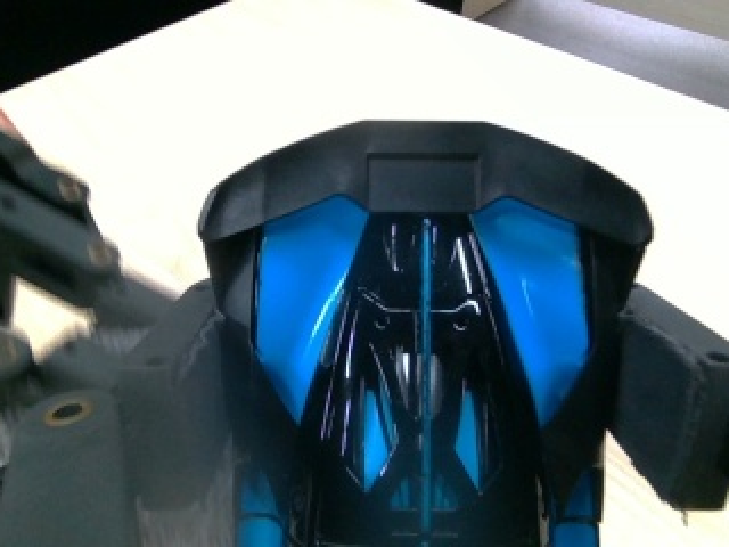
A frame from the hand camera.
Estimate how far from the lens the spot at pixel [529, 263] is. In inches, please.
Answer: 3.0 in
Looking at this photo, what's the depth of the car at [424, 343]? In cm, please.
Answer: 7.8 cm
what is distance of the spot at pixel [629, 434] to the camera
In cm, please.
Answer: 7.9 cm
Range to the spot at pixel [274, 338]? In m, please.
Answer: 0.079 m
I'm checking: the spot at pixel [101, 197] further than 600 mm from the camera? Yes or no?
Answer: No
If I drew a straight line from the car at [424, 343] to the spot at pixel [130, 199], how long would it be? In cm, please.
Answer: 30.1 cm
